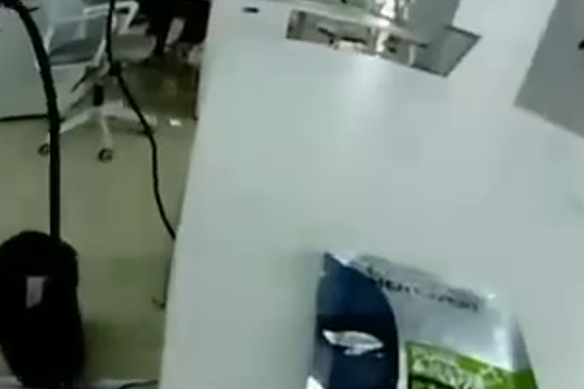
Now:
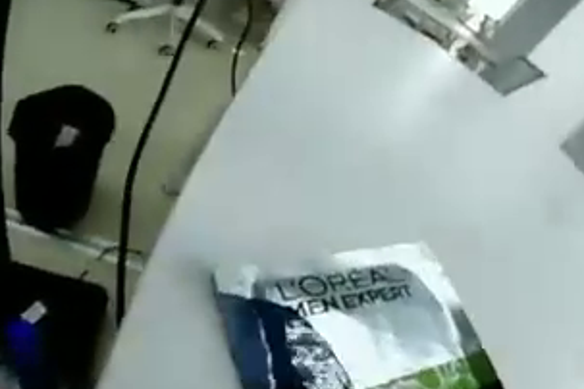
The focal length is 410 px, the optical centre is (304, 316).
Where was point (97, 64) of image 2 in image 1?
[43, 192]
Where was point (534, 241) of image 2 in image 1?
[580, 276]
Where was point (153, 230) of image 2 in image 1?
[156, 349]
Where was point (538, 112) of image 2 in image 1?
[484, 78]
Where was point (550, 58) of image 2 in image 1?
[475, 18]
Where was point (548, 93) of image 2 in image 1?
[487, 55]
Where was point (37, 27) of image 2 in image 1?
out of view
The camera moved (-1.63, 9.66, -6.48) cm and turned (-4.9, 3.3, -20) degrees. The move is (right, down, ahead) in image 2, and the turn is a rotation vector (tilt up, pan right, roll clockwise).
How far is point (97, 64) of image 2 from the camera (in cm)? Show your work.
In image 1: (43, 192)
Lens distortion: too large to triangulate
Estimated depth ≈ 131.7 cm
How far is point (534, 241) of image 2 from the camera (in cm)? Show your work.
In image 1: (580, 276)
Lens distortion: too large to triangulate
Estimated depth ≈ 36.5 cm
